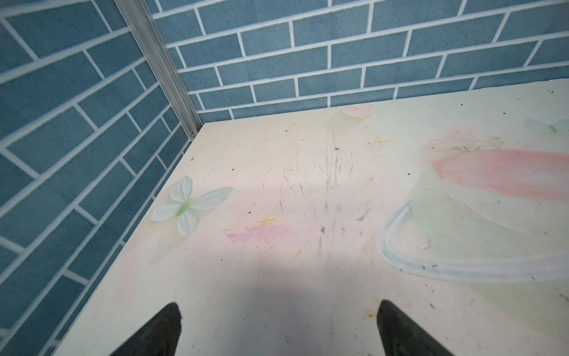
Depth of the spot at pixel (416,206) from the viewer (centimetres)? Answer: 20.9 cm
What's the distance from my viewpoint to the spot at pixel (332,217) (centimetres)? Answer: 22.1 cm
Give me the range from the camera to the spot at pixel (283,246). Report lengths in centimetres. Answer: 21.1 cm
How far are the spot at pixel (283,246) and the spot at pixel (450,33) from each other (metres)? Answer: 0.396 m
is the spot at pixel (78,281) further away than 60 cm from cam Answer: nope
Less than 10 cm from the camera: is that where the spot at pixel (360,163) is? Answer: nope
